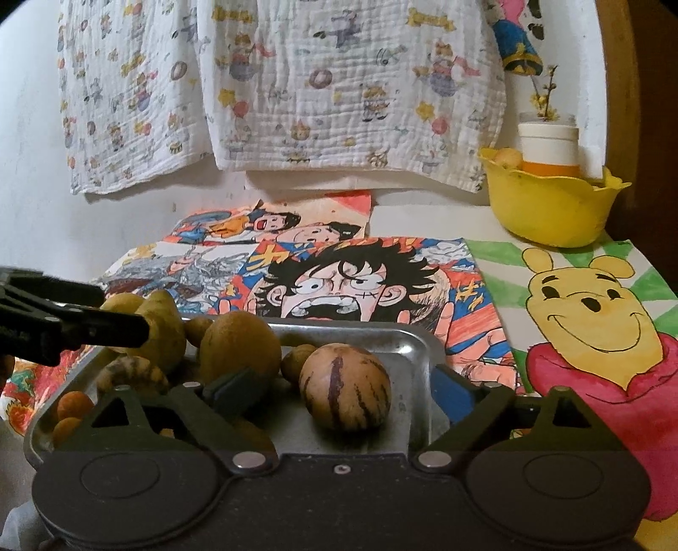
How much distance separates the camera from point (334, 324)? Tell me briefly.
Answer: I'd estimate 241 millimetres.
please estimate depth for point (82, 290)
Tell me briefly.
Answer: Roughly 187 millimetres from the viewpoint.
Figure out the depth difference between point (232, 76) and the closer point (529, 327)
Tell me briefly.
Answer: Close to 157 millimetres.
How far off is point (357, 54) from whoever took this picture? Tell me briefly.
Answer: Close to 370 millimetres.
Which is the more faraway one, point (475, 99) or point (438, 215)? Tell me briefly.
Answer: point (438, 215)
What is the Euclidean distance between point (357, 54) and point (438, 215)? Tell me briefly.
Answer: About 277 millimetres apart.
